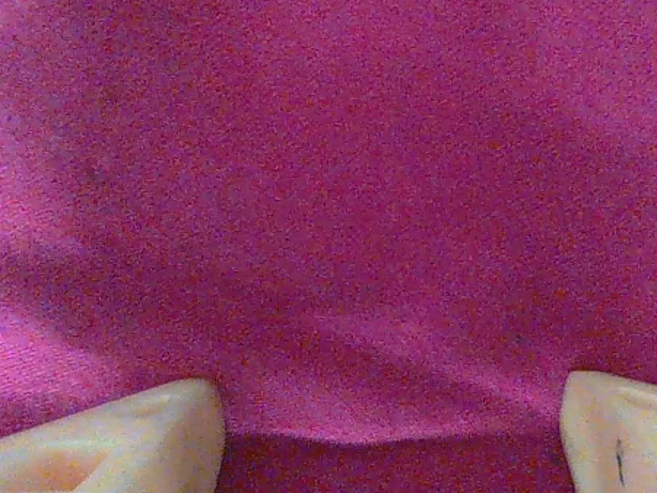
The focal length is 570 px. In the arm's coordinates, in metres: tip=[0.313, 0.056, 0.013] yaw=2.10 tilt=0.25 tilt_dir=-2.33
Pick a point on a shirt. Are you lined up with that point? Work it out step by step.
Shirt: pixel (399, 274)
Going straight down, the gripper lands at: (395, 401)
Offset right in the image ≈ 0.001 m
Offset up in the image ≈ 0.024 m
Image right, in the arm's axes = (cos(yaw), sin(yaw)) = (cos(2.10), sin(2.10)) = (-0.505, 0.863)
Image up, in the arm's axes = (-sin(yaw), cos(yaw)) = (-0.863, -0.505)
Move = offset right × image right + offset up × image up = 0.001 × (-0.505, 0.863) + 0.024 × (-0.863, -0.505) = (-0.021, -0.011) m
Target = tip + move = (0.313, 0.056) + (-0.021, -0.011) = (0.292, 0.045) m
Length of the move = √((-0.021)² + (-0.011)²) = 0.024 m
Lined up (within 0.02 m)? 0.024 ≥ 0.02, so no
